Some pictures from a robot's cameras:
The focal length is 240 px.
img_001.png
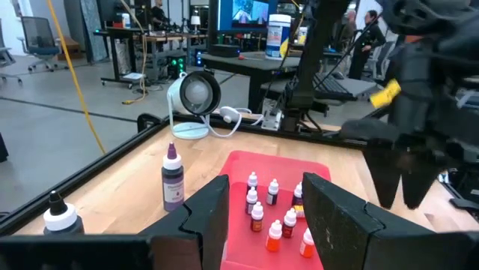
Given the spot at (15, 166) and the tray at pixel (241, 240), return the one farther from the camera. spot at (15, 166)
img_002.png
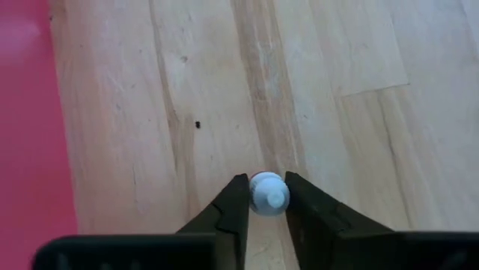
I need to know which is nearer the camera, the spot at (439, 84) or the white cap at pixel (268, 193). white cap at pixel (268, 193)
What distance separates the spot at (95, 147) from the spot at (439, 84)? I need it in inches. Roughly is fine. 8
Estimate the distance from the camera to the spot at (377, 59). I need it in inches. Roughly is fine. 6
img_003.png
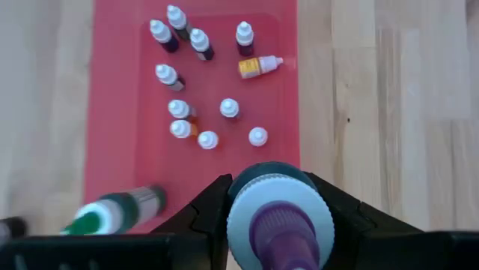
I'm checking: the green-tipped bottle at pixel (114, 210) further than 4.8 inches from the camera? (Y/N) Y.
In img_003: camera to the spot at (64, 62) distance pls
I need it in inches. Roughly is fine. 11
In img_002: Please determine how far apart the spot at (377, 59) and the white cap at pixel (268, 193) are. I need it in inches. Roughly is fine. 5
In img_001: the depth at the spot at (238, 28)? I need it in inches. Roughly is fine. 58
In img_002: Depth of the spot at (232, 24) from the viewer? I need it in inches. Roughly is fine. 6
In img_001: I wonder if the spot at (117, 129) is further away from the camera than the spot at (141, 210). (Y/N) Y.
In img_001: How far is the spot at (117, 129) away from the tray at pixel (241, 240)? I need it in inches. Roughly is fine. 107
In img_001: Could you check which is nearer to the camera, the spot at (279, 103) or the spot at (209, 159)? spot at (209, 159)
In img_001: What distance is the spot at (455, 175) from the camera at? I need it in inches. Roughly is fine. 27
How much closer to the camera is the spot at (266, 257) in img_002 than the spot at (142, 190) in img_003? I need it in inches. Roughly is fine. 4
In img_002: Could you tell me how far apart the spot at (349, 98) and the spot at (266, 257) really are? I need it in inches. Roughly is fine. 4
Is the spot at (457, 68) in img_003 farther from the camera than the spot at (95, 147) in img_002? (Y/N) Y.
